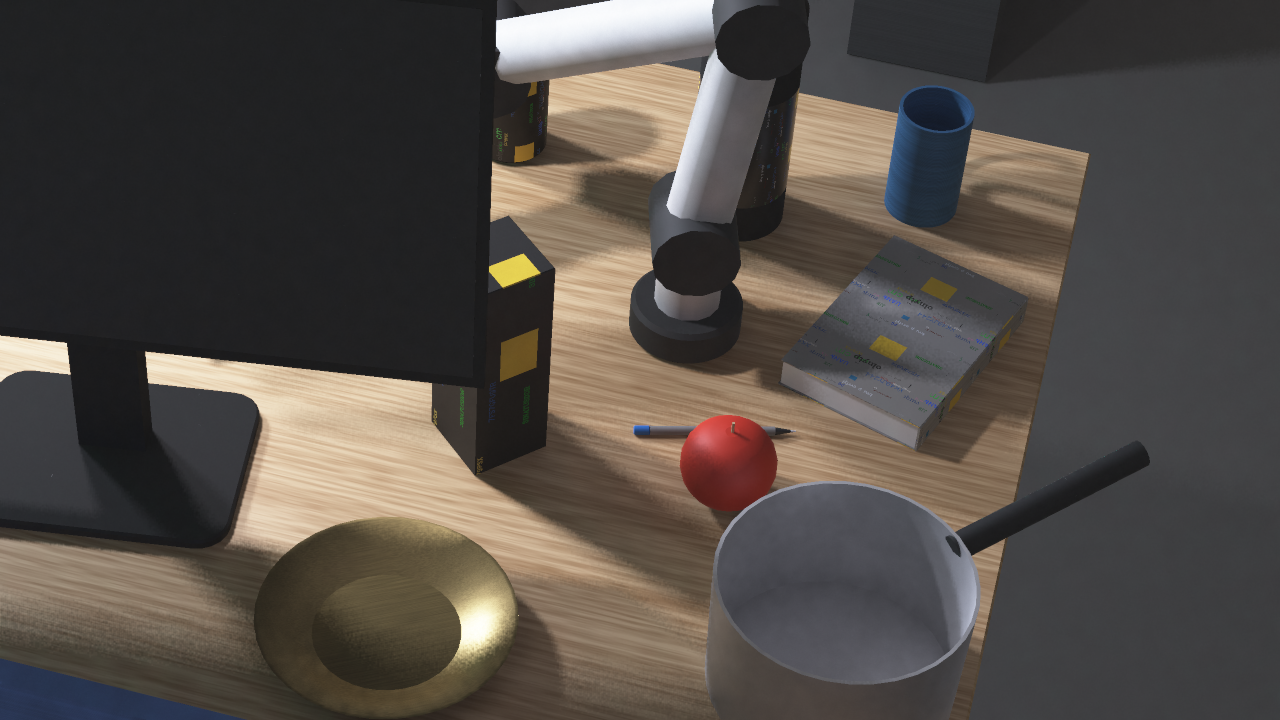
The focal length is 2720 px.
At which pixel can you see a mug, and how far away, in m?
(928, 156), 2.428 m

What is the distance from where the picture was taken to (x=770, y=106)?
2.352 m

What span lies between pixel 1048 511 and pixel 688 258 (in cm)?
38.4

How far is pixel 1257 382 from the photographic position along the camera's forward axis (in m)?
3.676

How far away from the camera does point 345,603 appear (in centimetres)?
212.0

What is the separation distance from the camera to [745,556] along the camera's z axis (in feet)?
6.904

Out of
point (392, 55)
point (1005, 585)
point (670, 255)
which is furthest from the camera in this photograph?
point (1005, 585)

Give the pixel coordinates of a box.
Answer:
[511,360]

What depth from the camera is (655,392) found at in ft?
7.590

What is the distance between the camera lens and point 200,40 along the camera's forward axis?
190.0cm

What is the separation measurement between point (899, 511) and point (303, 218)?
50.7 cm

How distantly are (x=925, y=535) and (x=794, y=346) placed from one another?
28.7 cm

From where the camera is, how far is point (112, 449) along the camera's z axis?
2214mm

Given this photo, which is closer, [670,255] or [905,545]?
[905,545]

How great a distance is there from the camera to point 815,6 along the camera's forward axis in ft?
13.834

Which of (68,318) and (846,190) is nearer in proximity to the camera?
(68,318)

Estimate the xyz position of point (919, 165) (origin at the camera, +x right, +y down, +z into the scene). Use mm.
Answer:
(250, -174, 2438)

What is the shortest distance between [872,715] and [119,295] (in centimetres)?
65.3

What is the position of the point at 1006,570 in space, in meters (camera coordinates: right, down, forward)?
(0.459, 0.263, 3.405)
